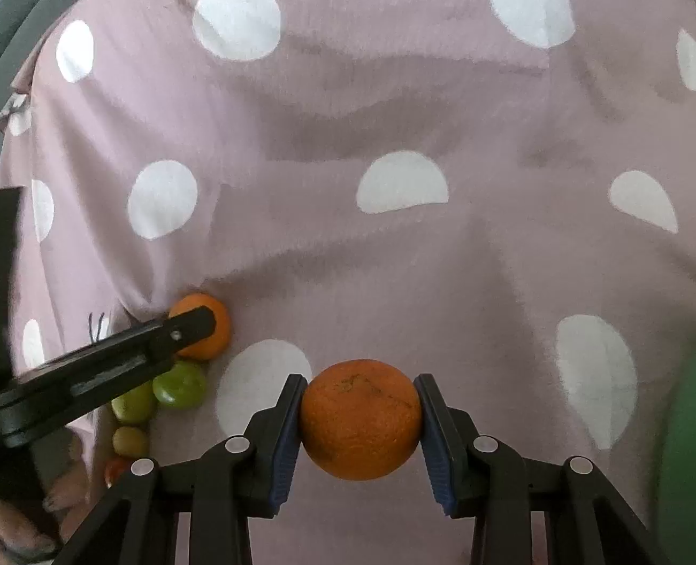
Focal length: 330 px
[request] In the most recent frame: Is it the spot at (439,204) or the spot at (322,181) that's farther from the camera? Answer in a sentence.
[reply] It would be the spot at (322,181).
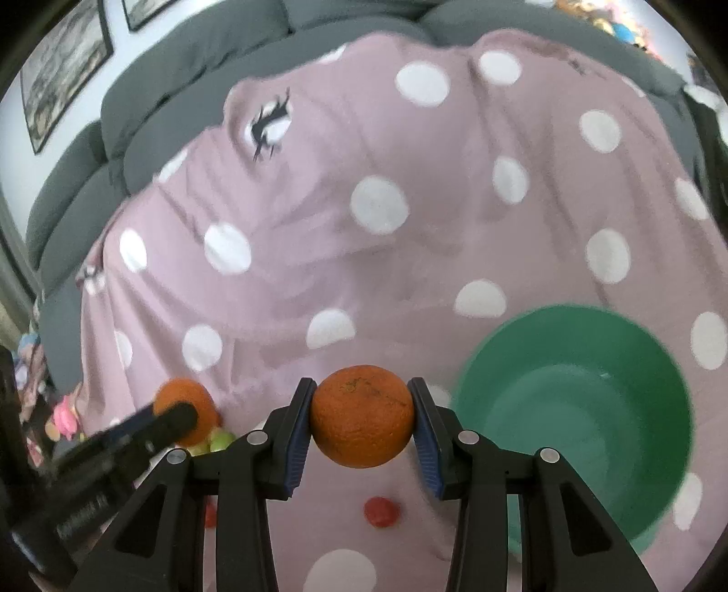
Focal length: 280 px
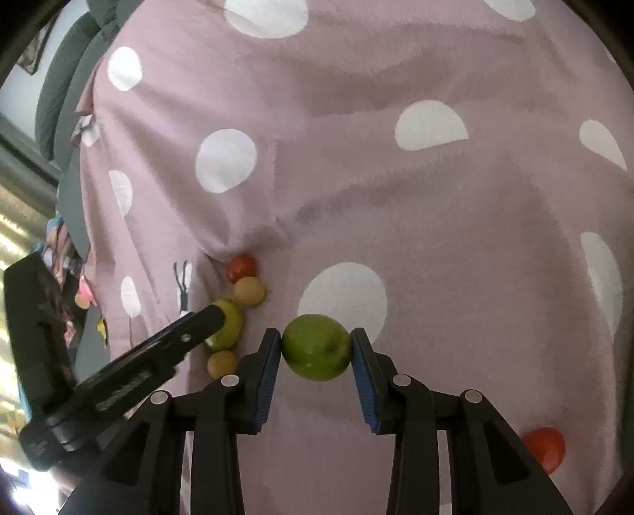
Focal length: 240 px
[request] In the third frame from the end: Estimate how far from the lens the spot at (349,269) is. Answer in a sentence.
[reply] The spot at (349,269) sits about 202 mm away.
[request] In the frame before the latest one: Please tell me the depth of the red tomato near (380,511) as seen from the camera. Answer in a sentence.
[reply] I'd estimate 181 mm.
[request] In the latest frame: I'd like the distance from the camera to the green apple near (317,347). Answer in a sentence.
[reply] Its depth is about 103 mm.
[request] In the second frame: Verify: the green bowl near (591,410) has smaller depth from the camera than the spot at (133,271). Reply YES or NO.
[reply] YES
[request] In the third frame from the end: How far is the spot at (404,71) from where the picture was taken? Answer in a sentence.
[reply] The camera is 184 mm from the spot at (404,71).
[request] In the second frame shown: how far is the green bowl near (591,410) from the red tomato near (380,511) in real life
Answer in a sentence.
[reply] I get 209 mm.
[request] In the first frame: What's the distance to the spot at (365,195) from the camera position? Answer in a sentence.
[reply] The camera is 240 mm from the spot at (365,195).
